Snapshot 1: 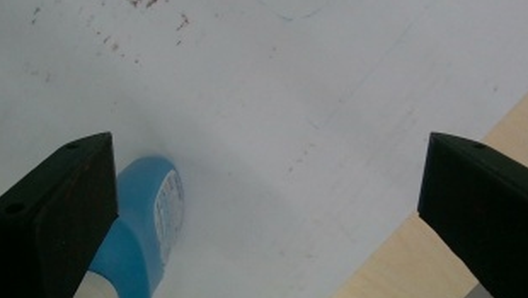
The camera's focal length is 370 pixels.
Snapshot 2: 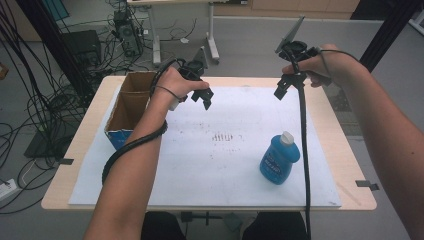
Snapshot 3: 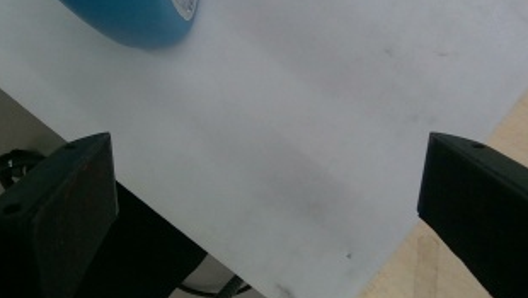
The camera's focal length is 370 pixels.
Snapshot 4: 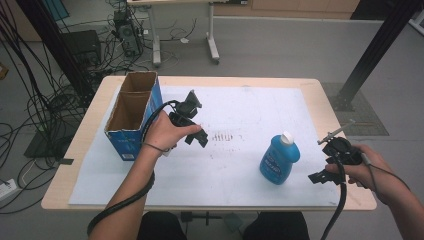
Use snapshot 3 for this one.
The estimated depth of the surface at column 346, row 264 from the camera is 202 mm.
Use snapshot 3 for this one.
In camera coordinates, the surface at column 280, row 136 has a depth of 195 mm.
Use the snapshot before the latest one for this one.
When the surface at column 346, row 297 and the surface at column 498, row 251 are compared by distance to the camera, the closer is the surface at column 498, row 251.
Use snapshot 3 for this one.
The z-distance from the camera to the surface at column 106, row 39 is 186 mm.
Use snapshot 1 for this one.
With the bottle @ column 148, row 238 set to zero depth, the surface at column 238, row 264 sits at 152 mm.
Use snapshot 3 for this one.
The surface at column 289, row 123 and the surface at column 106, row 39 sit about 106 mm from each other.
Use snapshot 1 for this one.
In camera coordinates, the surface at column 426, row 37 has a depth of 343 mm.
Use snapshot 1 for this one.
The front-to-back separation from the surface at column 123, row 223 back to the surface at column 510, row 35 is 155 mm.
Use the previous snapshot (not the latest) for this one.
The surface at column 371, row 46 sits 192 mm from the camera.
